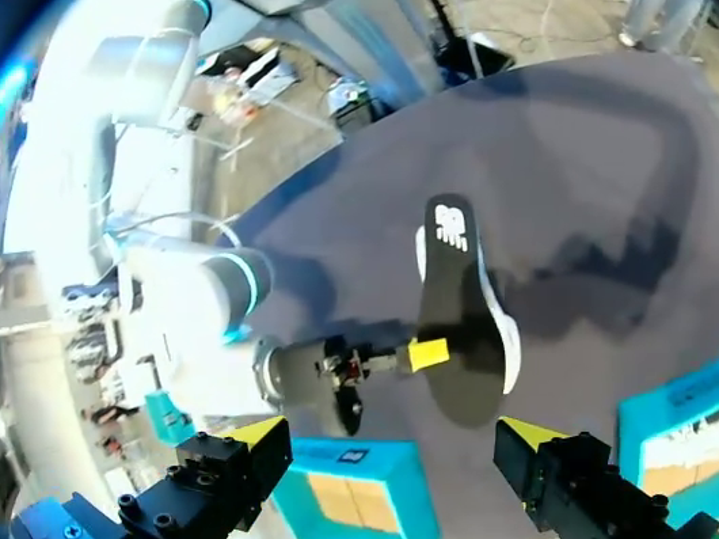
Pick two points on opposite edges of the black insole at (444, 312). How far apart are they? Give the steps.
Real span ≈ 7.1 cm
Edge pixels: (418, 317), (486, 306)
Span in the image = √((486 − 418)² + (317 − 306)²) = 69 px
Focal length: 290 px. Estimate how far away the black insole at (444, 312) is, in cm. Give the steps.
Depth = focal length × real span ÷ span in the image = 290 × 7.1 ÷ 69 = 29.8 cm
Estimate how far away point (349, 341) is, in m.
0.580
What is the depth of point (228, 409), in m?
0.297
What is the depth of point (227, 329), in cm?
32.1
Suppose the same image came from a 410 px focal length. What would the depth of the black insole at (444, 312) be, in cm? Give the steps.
Depth = focal length × real span ÷ span in the image = 410 × 7.1 ÷ 69 = 42.2 cm
